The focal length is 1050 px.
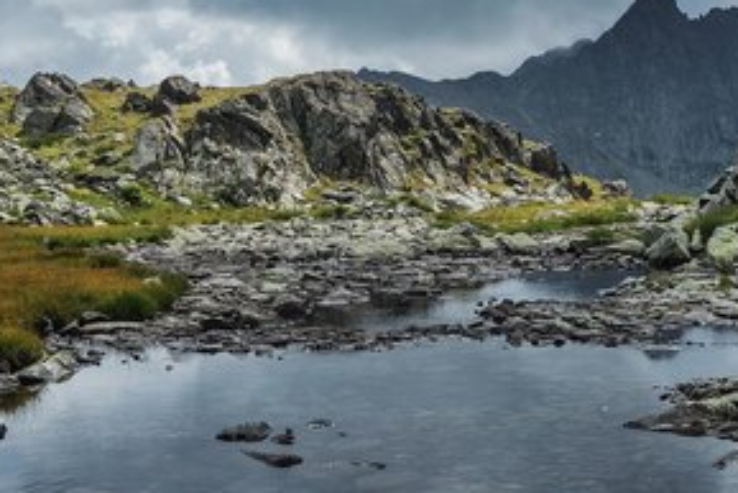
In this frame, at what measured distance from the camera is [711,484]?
1755 cm

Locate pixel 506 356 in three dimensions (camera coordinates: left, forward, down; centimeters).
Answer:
(-406, 3096, 324)

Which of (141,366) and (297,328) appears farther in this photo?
(297,328)

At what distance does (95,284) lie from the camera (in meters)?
41.5

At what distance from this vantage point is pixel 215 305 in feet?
135

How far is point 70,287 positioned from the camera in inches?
1578

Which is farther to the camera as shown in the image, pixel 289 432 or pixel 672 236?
pixel 672 236

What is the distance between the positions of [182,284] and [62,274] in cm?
517

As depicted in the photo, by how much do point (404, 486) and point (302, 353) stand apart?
1435cm

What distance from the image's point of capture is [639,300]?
142 feet

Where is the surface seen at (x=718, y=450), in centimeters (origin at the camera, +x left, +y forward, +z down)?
(-652, 1963, 381)

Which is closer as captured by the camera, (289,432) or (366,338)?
(289,432)

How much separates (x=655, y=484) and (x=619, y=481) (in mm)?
590

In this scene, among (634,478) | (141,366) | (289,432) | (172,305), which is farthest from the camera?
(172,305)

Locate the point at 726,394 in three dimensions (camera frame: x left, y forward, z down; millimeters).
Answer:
(-8068, 23749, 3344)

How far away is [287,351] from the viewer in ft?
106

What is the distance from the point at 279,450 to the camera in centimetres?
2032

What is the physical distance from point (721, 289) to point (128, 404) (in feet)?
98.2

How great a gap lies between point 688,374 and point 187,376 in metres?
13.2

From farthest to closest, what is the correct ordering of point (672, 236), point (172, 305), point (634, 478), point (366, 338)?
point (672, 236), point (172, 305), point (366, 338), point (634, 478)

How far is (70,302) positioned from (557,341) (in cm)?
1736

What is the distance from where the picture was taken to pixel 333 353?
3188cm

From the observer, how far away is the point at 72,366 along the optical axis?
29.0 m
